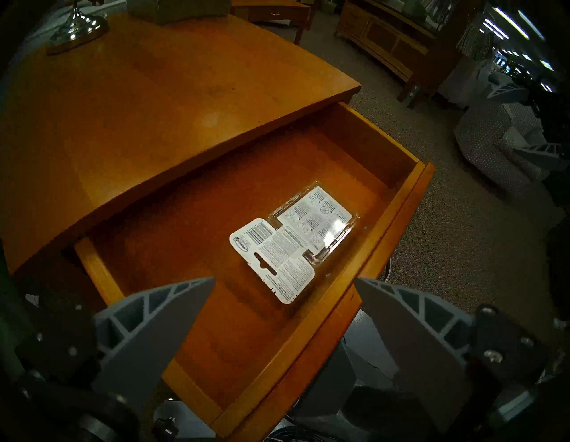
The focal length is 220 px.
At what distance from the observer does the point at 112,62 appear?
0.25 meters

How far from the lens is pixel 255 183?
0.33 m

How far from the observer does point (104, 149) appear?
0.581ft

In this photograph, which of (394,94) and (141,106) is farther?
(394,94)

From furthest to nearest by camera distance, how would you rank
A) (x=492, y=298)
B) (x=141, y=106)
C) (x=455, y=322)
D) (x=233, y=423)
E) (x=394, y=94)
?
(x=394, y=94), (x=492, y=298), (x=141, y=106), (x=233, y=423), (x=455, y=322)

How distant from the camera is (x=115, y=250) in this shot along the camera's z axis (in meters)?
0.23

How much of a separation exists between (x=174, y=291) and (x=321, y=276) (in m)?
0.21

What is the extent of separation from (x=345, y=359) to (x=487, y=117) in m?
1.98

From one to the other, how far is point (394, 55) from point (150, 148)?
2.91 m

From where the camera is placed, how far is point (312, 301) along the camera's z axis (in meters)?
0.22

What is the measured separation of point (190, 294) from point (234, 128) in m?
0.20

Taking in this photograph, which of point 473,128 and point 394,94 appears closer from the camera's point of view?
point 473,128

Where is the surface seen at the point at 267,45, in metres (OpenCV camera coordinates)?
(-0.034, -0.351, 0.387)

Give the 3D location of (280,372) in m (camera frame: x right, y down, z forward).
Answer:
(-0.003, 0.111, 0.150)

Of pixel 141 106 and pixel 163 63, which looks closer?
pixel 141 106

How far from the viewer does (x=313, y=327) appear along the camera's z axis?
17.3 centimetres

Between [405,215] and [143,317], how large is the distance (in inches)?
11.36

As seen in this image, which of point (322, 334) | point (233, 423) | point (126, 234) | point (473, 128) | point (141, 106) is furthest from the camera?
point (473, 128)

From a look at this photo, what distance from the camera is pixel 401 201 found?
282mm

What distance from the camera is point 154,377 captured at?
0.07 m

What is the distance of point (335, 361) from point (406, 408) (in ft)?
0.84

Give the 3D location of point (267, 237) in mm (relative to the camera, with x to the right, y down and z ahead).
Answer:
(-19, 18, 257)

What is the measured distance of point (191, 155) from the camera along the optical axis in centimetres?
19.9
